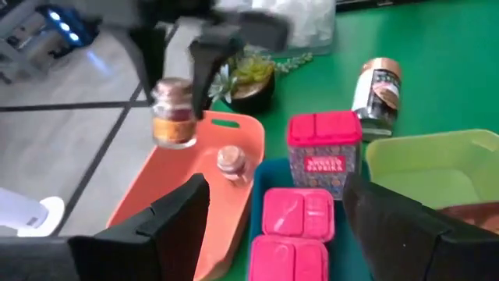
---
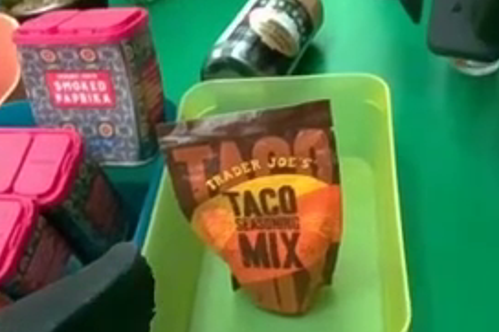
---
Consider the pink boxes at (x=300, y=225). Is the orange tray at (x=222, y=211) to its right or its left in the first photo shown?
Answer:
left
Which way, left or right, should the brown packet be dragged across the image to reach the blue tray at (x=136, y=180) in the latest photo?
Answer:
left
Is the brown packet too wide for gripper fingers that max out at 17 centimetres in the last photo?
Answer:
no
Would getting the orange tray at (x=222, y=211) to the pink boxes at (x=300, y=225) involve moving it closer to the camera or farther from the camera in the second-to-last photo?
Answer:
closer
